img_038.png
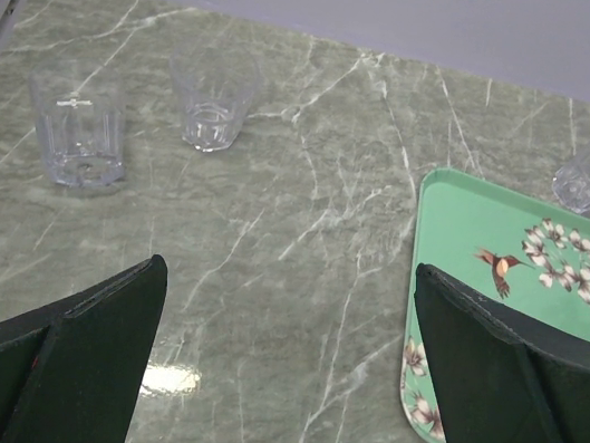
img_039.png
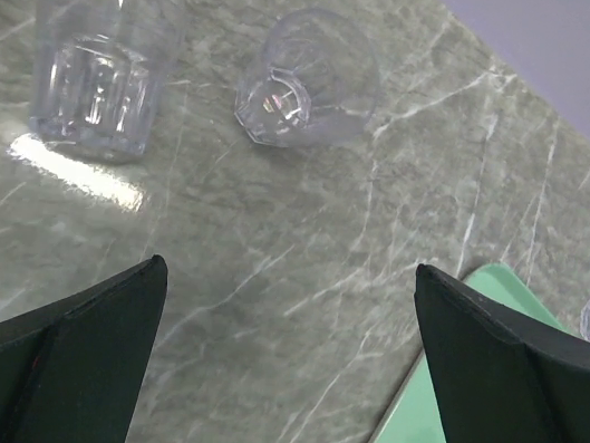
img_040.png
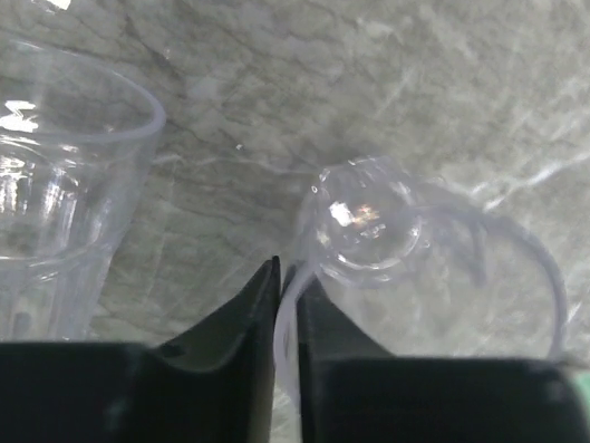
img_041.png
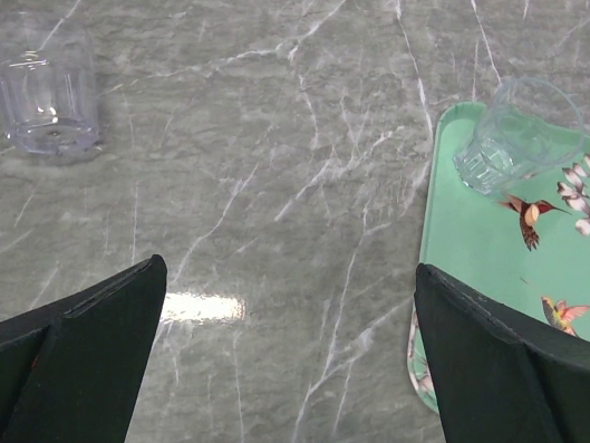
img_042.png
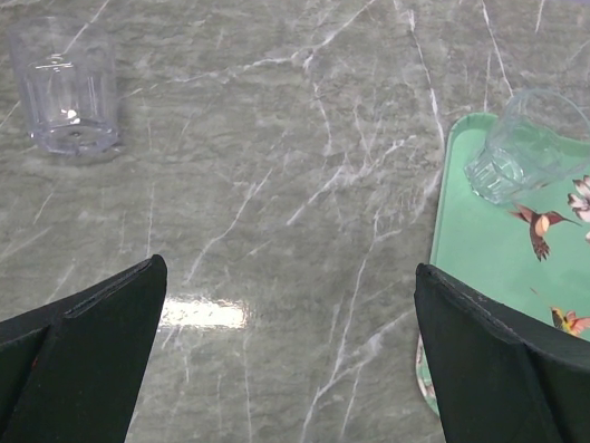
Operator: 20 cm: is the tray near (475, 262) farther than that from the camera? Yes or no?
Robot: Yes.
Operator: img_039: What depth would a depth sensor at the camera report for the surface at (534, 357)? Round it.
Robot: It's 7 cm away.
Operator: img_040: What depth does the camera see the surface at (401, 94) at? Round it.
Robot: Estimated at 20 cm.
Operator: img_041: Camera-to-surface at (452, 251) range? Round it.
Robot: It's 41 cm away.
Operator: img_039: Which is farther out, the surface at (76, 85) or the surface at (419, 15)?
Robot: That's the surface at (419, 15).
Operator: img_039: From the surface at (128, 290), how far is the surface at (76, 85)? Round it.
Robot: It's about 18 cm.
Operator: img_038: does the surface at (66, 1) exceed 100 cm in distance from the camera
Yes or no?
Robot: No.
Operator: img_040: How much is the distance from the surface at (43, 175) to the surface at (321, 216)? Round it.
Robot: 12 cm or so.
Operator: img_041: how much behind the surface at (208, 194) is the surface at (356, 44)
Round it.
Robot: 7 cm farther.
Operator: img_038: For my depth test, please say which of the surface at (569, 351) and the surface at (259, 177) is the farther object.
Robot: The surface at (259, 177).
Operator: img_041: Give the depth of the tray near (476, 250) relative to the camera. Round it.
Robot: Estimated at 41 cm.
